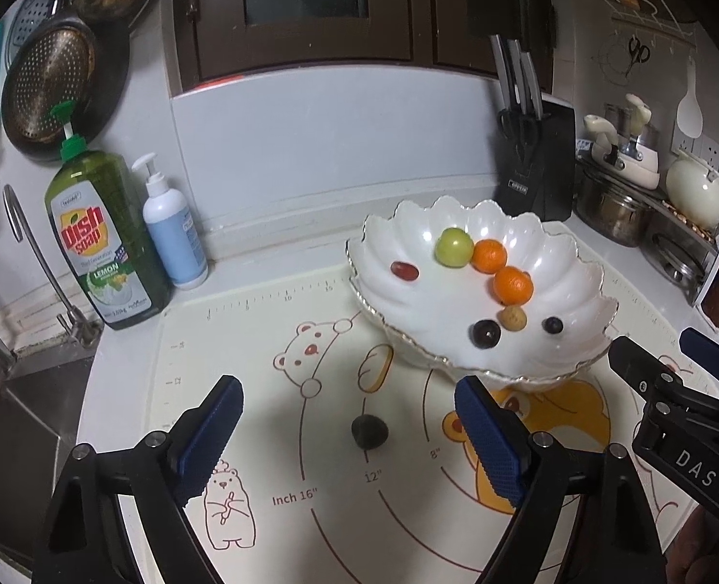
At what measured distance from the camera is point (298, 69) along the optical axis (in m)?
0.302

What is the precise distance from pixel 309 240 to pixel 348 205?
8.0cm

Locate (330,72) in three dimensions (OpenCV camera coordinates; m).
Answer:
(-0.036, -0.291, 0.315)

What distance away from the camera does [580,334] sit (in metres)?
0.235

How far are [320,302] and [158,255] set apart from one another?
22.2 cm

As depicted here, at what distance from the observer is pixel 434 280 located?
0.343 metres

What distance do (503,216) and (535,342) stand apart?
18.3 cm

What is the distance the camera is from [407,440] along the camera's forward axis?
20.8 cm

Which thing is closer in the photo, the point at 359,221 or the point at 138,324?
the point at 138,324

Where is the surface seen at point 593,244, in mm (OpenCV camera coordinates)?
(450, -94, 435)

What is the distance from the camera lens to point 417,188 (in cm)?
46.5

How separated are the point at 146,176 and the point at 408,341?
35.0 cm

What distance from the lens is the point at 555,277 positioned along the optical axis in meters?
0.310

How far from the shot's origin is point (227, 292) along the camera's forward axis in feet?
1.143

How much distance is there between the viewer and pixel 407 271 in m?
0.330

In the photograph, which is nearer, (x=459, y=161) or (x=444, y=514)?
(x=444, y=514)

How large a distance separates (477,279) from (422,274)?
68mm

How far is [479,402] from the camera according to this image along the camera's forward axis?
3.56 inches

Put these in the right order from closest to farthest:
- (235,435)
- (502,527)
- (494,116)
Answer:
1. (502,527)
2. (235,435)
3. (494,116)

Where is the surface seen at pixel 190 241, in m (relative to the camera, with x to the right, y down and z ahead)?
(-0.211, -0.064, 0.326)

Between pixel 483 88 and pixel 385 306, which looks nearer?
pixel 385 306

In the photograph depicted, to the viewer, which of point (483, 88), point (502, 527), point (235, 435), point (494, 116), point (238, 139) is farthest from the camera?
point (494, 116)

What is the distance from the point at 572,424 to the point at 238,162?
0.485 metres
